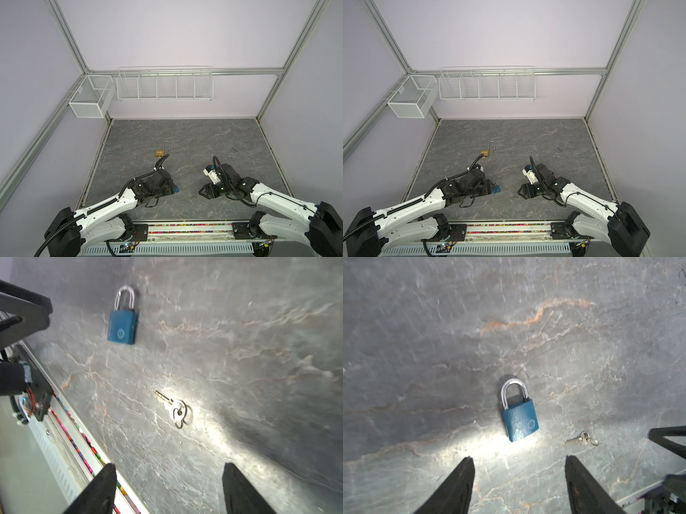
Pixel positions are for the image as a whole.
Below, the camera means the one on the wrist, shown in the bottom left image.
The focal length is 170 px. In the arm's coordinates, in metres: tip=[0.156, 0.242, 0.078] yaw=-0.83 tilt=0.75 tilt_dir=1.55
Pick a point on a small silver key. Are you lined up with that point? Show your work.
Small silver key: at (173, 404)
Spot straight below the gripper: (211, 436)
Offset right in the picture ≈ -0.039 m
Offset up in the picture ≈ 0.024 m
Picture right, in the arm's axes = (cos(yaw), sin(yaw)) = (cos(-0.83), sin(-0.83)) = (0.675, -0.738)
Picture up, in the arm's axes = (-sin(yaw), cos(yaw)) = (0.738, 0.675)
Move = offset right × picture right + offset up × picture up = -0.039 × (0.675, -0.738) + 0.024 × (0.738, 0.675) = (-0.009, 0.045) m
Goal = tip + move = (0.156, 0.242) + (-0.009, 0.045) = (0.147, 0.287) m
Length of the move = √((-0.009)² + 0.045²) = 0.046 m
Lined up (within 0.02 m)? 0.046 ≥ 0.02, so no
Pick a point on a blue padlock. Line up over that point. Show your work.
Blue padlock: at (122, 327)
Spot straight below the gripper: (211, 436)
Offset right in the picture ≈ -0.097 m
Offset up in the picture ≈ 0.102 m
Picture right, in the arm's axes = (cos(yaw), sin(yaw)) = (cos(-0.83), sin(-0.83)) = (0.675, -0.738)
Picture up, in the arm's axes = (-sin(yaw), cos(yaw)) = (0.738, 0.675)
Move = offset right × picture right + offset up × picture up = -0.097 × (0.675, -0.738) + 0.102 × (0.738, 0.675) = (0.010, 0.140) m
Goal = tip + move = (0.156, 0.242) + (0.010, 0.140) = (0.166, 0.382) m
Length of the move = √(0.010² + 0.140²) = 0.140 m
Lined up before the move (within 0.02 m)? 0.140 ≥ 0.02, so no
